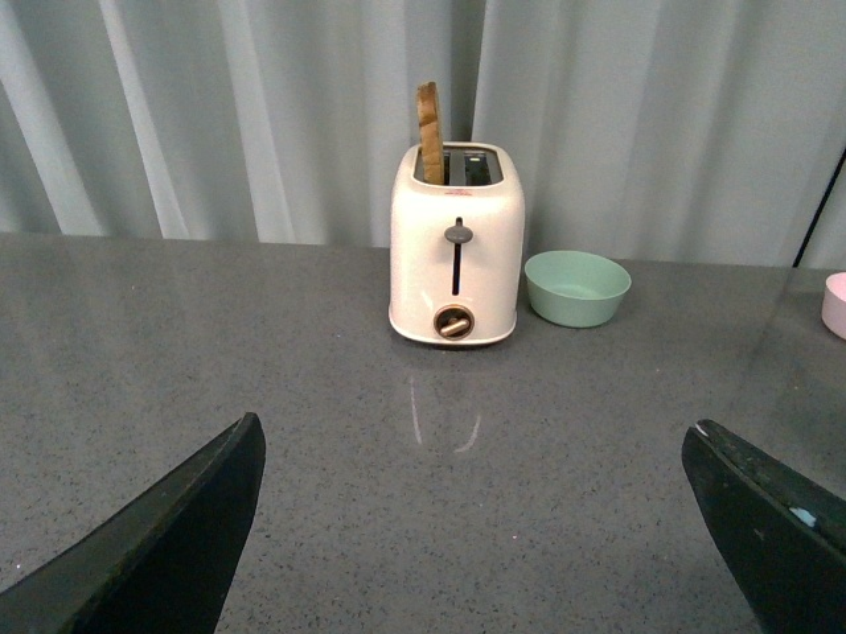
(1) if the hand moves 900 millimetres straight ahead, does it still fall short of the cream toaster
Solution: no
